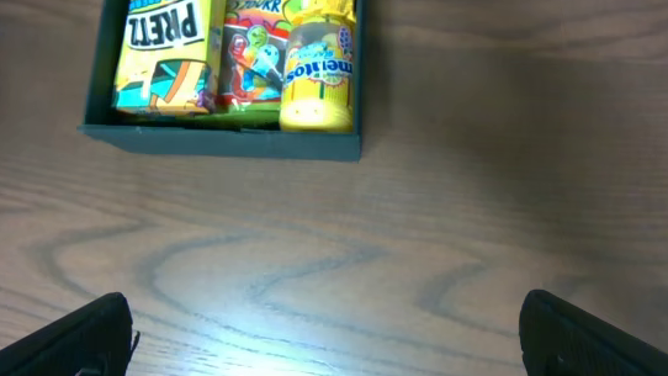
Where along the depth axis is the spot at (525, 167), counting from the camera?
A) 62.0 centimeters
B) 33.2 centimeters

B)

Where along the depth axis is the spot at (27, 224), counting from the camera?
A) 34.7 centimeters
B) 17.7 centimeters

A)

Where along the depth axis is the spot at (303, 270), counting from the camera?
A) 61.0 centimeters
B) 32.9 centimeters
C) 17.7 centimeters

B)

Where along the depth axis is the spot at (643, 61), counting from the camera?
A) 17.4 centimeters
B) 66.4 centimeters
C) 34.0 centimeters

C)

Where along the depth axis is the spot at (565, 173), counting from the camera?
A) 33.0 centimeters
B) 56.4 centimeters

A)

